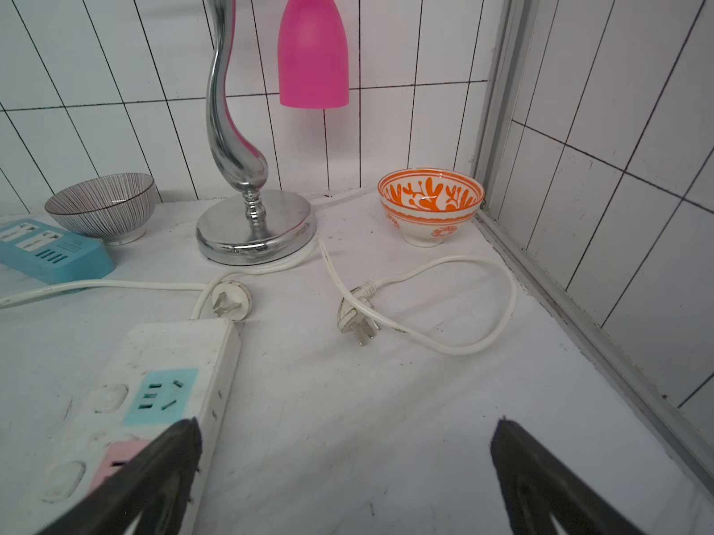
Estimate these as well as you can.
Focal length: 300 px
The z-distance from the camera to the surface at (x=537, y=494) is 0.07 meters.
Weighing the chrome rack at (x=235, y=152) against the surface at (x=576, y=420) for camera distance, the nearer is the surface at (x=576, y=420).
The distance between the camera and the surface at (x=105, y=72) comes out to 0.37 meters.
From the viewpoint of this photo, the orange-patterned bowl at (x=430, y=193) is 0.37 meters away.
The long white strip at (x=171, y=351) has a depth from the camera of 0.21 meters.
When the surface at (x=500, y=459) and the surface at (x=410, y=337) are compared by distance to the camera, the closer is the surface at (x=500, y=459).
